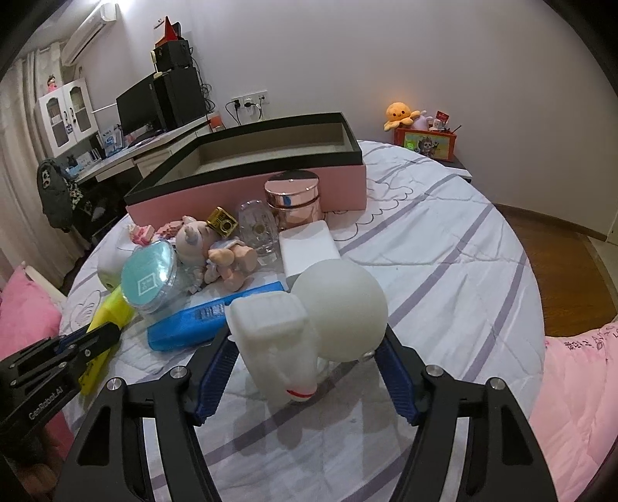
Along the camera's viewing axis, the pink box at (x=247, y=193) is 21.5cm out.
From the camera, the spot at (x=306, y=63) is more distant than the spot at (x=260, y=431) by 86.4cm.
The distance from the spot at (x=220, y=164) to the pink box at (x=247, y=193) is 21.4cm.
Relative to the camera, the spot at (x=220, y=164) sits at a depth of 37.4cm.
